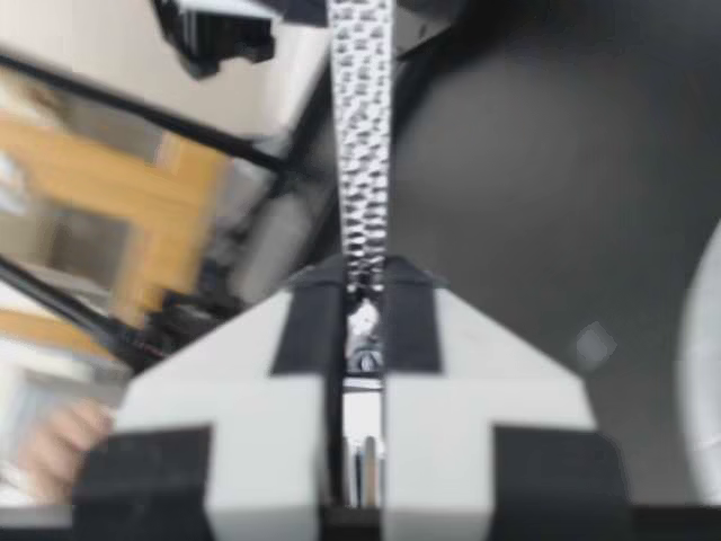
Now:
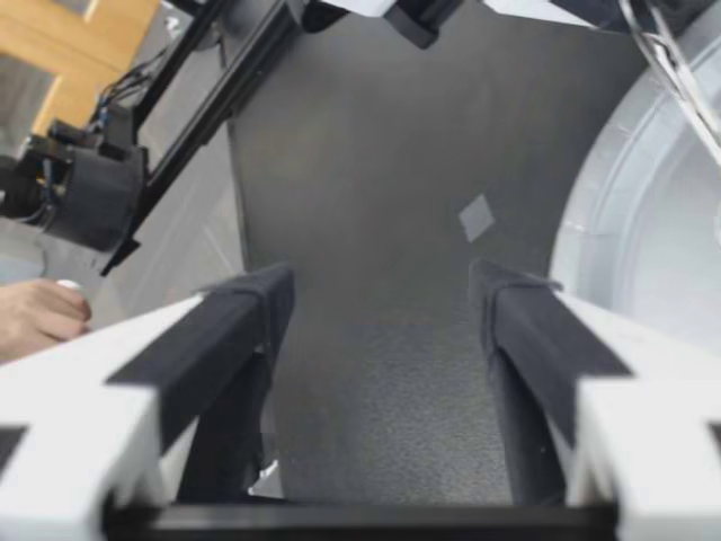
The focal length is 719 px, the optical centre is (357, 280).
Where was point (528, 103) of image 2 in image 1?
[623, 225]
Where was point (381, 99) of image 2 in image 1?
[470, 234]
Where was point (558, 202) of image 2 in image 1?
[676, 325]
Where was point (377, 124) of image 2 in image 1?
[471, 258]
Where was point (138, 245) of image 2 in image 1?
hidden
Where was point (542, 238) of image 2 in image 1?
[667, 364]
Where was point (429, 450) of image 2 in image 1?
out of view
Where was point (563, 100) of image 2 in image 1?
[660, 220]
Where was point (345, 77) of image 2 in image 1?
[429, 214]
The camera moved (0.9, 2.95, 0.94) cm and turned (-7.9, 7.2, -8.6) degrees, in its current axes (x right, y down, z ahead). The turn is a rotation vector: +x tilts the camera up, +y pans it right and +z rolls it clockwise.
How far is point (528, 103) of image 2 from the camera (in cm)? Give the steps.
In image 1: (623, 225)
Lens distortion: small
With the camera's turn undone = (623, 225) rotated by (7.9, -7.2, 8.6) degrees = (540, 161)
Disparity in y = 161 − 103 = 58 px
Pixels from centre = 161 − 280 = -119 px
Depth = (focal length × move down − pixels from centre × move ahead) / disparity = (719 × 2.95 − (-119) × 0.94) / 58 = (2121.05 − (-111.86)) / 58 = 2232.91 / 58 = 38.5 cm
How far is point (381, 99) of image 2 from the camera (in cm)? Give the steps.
In image 1: (470, 234)
Lens distortion: small
With the camera's turn undone = (470, 234) rotated by (7.9, -7.2, 8.6) degrees = (393, 145)
Disparity in y = 145 − 99 = 46 px
Pixels from centre = 145 − 280 = -135 px
Depth = (focal length × move down − pixels from centre × move ahead) / disparity = (719 × 2.95 − (-135) × 0.94) / 46 = (2121.05 − (-126.9)) / 46 = 2247.95 / 46 = 48.9 cm
